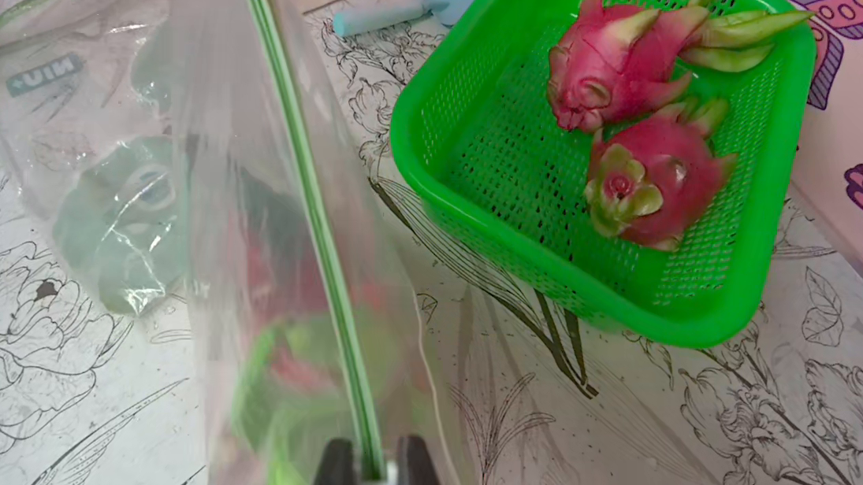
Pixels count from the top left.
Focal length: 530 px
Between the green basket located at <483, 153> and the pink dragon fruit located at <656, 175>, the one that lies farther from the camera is the green basket.
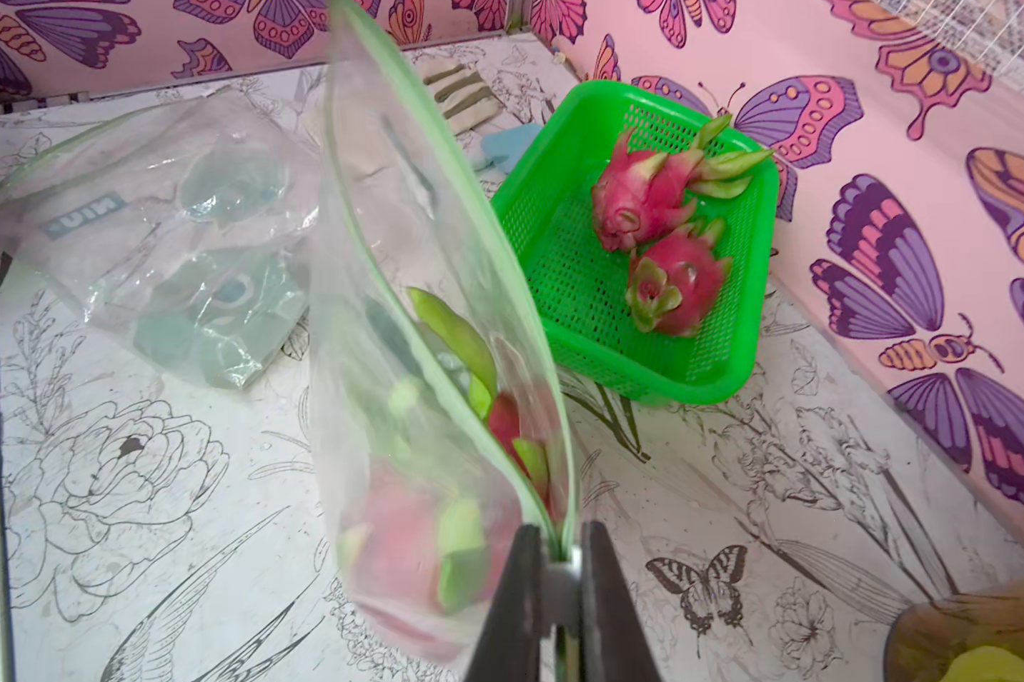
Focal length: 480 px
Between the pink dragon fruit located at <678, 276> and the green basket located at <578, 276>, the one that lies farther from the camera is the green basket.
